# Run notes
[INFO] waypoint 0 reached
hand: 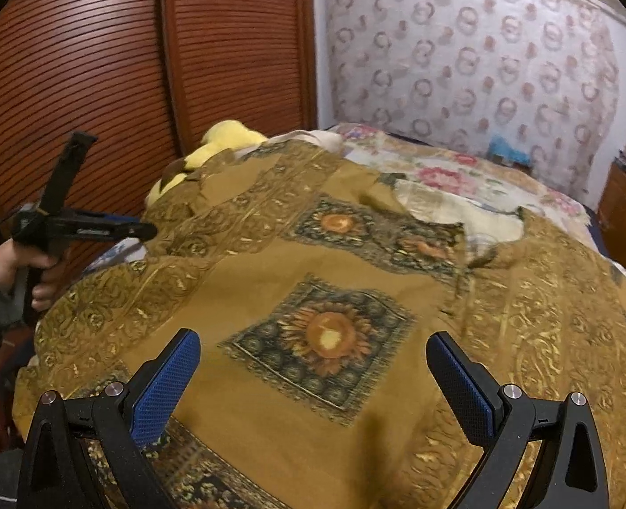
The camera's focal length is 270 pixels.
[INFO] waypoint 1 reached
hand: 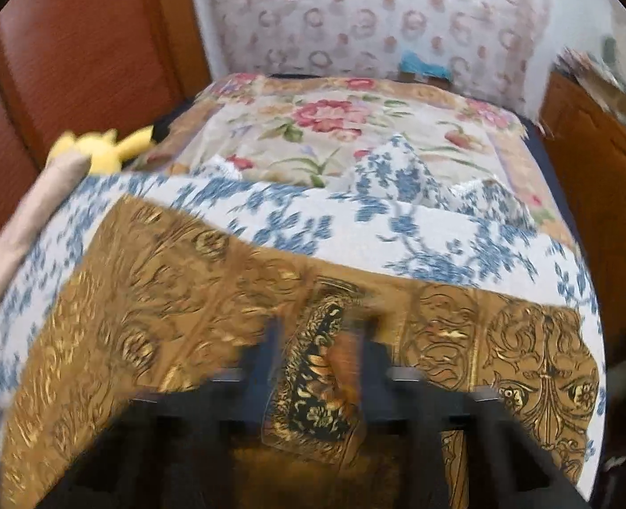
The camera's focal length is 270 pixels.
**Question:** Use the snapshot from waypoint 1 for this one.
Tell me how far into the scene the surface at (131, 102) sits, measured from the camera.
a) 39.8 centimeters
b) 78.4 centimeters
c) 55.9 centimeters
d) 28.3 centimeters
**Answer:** b) 78.4 centimeters

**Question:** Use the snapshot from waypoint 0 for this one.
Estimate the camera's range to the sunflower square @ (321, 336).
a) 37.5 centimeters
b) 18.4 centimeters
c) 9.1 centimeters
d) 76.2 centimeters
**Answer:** b) 18.4 centimeters

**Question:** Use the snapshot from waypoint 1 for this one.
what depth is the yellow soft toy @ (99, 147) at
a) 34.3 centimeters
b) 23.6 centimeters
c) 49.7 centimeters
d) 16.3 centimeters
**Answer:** c) 49.7 centimeters

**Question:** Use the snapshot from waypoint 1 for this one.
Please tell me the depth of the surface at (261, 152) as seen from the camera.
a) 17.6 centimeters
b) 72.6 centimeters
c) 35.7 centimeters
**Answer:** b) 72.6 centimeters

